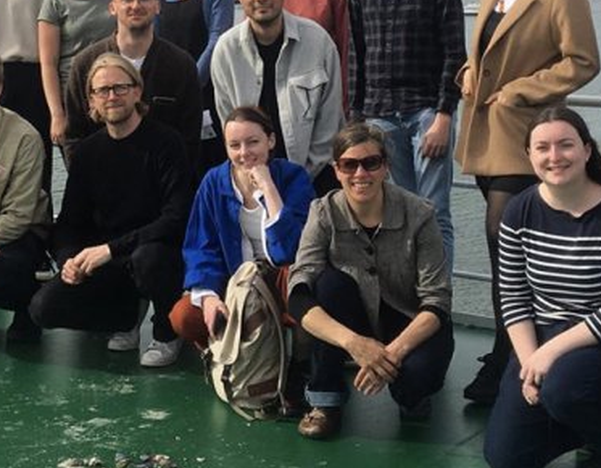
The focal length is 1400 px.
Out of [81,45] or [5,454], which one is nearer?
[5,454]

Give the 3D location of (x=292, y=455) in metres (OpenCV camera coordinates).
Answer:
(-0.02, 0.60, 3.86)

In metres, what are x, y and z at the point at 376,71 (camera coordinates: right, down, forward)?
(0.25, -0.53, 4.62)

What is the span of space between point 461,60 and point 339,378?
3.76 ft

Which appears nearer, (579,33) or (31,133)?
(579,33)

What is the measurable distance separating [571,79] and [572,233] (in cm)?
65

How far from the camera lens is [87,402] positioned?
4307 mm

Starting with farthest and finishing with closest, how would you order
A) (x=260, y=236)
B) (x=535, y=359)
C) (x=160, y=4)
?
1. (x=160, y=4)
2. (x=260, y=236)
3. (x=535, y=359)

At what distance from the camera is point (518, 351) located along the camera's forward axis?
3694mm

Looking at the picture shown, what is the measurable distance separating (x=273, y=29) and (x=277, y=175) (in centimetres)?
54

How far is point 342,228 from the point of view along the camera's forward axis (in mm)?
4043

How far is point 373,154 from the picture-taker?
3941mm

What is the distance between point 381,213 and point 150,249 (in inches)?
34.6

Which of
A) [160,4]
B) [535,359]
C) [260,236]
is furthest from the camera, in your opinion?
[160,4]

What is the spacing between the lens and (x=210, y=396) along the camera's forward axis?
4378 millimetres

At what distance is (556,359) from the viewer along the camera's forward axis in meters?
3.58

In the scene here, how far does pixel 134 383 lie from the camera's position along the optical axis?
14.8 feet

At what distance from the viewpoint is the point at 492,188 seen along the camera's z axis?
14.0ft

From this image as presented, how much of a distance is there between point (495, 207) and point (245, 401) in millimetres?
955

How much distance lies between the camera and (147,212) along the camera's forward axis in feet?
15.3

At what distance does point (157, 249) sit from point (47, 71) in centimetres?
102

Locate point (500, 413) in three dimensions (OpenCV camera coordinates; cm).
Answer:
(52, 47, 370)

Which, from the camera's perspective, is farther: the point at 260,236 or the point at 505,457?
the point at 260,236
